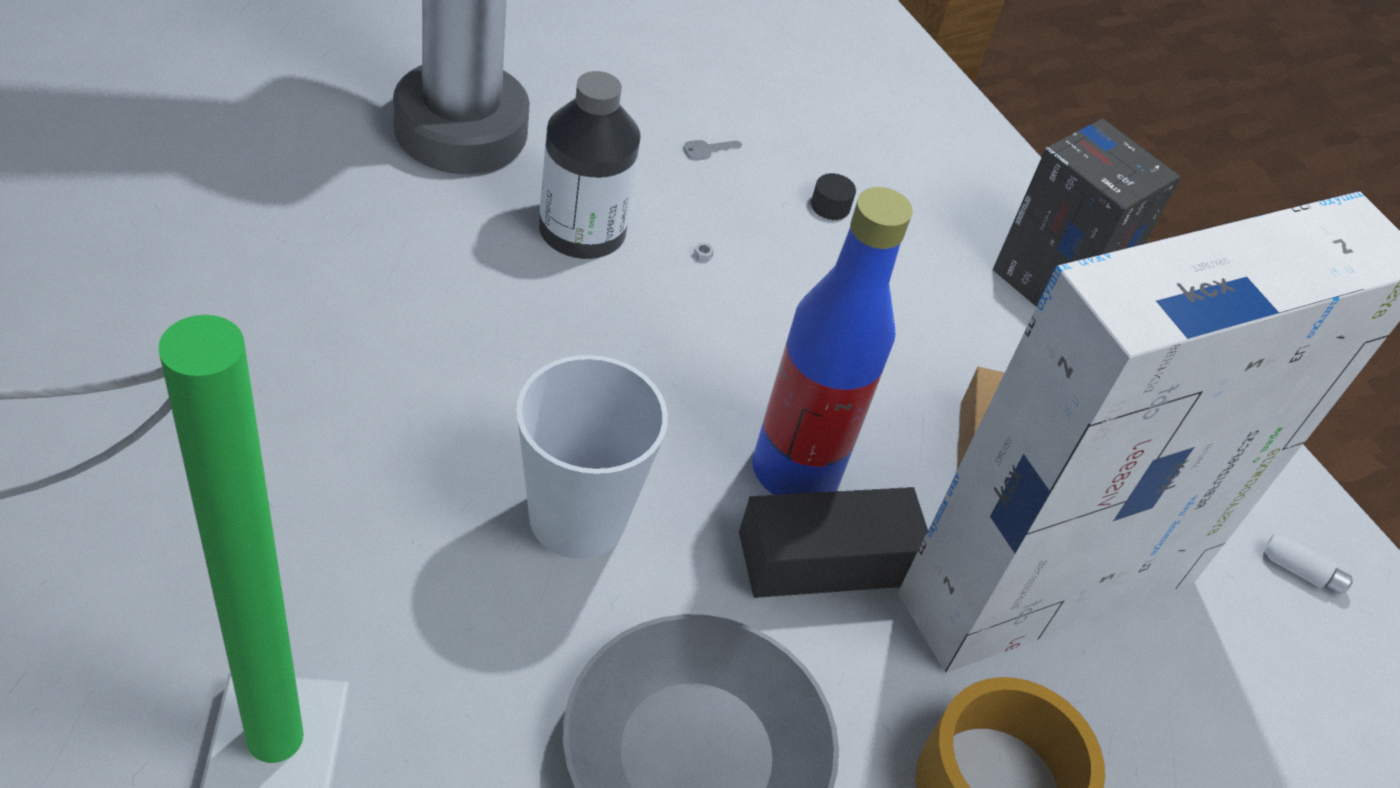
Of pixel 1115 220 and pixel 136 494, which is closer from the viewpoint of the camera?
pixel 136 494

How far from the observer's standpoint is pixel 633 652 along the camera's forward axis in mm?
784

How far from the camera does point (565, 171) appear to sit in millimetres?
945

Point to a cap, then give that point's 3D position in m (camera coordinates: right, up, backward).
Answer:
(833, 196), at (0.101, 0.150, -1.056)

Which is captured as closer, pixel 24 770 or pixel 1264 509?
pixel 24 770

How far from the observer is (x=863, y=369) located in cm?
79.3

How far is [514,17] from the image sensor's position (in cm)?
117.3

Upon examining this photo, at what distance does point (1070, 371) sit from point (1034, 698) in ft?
0.72

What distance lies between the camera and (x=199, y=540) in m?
0.81

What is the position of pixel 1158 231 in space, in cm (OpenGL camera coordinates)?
(78.8, 27.9, -238.8)

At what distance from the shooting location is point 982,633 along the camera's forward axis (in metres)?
0.80

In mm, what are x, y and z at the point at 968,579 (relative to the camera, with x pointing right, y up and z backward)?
(150, -104, -777)

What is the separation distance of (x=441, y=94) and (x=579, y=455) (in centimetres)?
31.8

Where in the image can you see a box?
[1149, 420]

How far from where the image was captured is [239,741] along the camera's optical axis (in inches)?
28.35

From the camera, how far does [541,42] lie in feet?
3.80

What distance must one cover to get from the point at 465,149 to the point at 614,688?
1.441 ft

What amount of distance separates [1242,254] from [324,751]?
0.52 m

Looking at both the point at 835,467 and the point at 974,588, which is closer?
the point at 974,588
